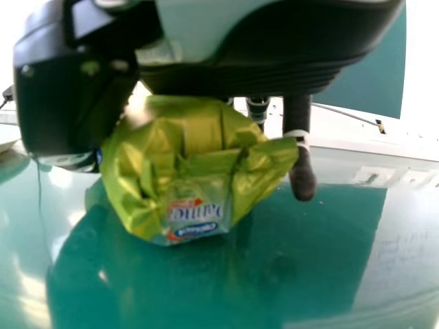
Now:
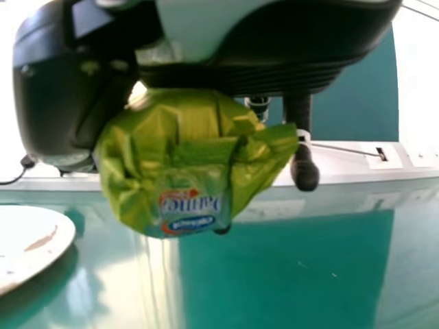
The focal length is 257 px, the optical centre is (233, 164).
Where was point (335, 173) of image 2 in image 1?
[331, 136]
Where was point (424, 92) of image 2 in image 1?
[431, 75]
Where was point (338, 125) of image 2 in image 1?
[339, 90]
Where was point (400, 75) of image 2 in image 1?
[409, 53]
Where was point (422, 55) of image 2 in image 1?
[433, 39]
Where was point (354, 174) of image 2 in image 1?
[350, 141]
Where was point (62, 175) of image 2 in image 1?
hidden
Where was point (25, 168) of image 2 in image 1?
[7, 99]
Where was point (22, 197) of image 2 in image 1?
out of view
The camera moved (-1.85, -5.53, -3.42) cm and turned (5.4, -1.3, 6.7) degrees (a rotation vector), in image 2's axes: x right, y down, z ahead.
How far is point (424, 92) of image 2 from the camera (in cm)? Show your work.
Match in image 1: (431, 75)
Lens distortion: too large to triangulate
Depth by eye ≈ 70.0 cm
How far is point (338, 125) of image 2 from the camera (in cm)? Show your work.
Match in image 1: (339, 90)
Lens distortion: too large to triangulate
Depth by eye ≈ 67.0 cm
